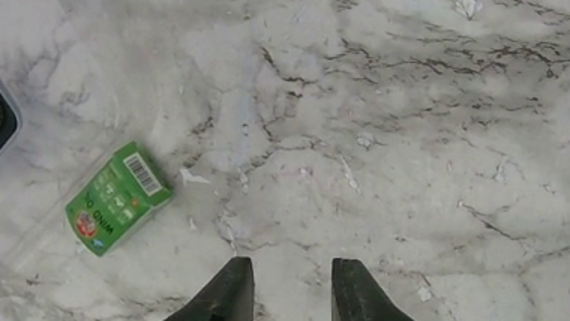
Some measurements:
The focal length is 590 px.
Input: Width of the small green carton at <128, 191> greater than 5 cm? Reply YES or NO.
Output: NO.
